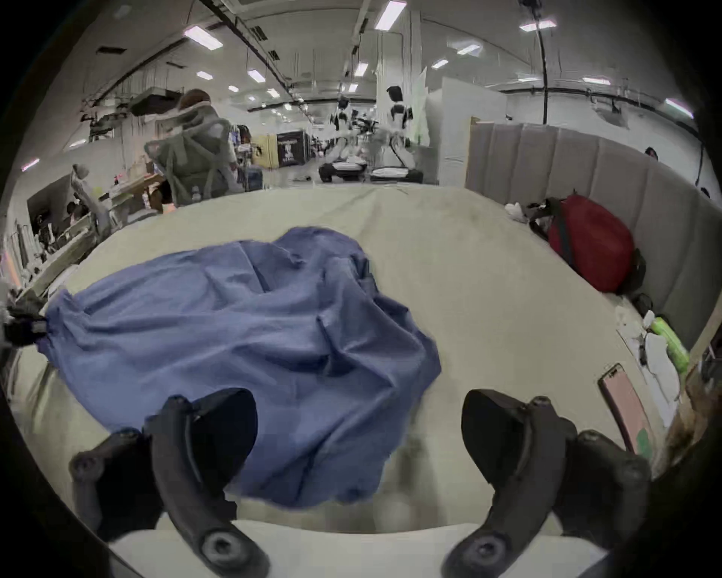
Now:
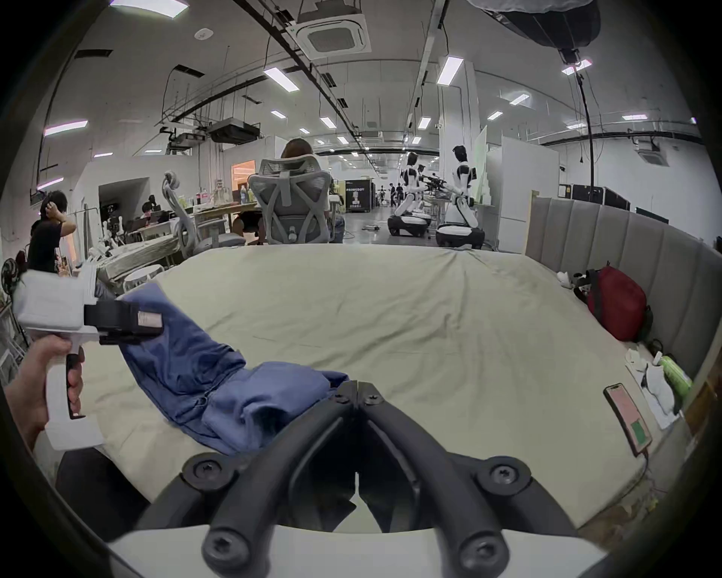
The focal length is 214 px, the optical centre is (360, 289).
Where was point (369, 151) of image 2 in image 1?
[303, 102]
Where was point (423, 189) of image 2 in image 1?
[356, 133]
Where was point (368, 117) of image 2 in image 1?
[302, 68]
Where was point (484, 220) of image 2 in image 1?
[422, 161]
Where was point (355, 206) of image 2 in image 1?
[288, 159]
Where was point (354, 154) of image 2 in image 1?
[287, 106]
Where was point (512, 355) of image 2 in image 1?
[429, 329]
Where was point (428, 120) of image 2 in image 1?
[365, 66]
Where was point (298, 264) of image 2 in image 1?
[178, 227]
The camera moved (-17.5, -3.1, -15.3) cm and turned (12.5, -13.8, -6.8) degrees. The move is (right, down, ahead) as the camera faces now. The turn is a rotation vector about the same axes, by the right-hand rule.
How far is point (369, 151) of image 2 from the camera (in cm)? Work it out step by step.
Match in image 1: (303, 102)
Lens distortion: too large to triangulate
Depth by eye ≈ 641.1 cm
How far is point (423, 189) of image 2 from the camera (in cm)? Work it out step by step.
Match in image 1: (356, 133)
Lens distortion: too large to triangulate
Depth by eye ≈ 321.0 cm
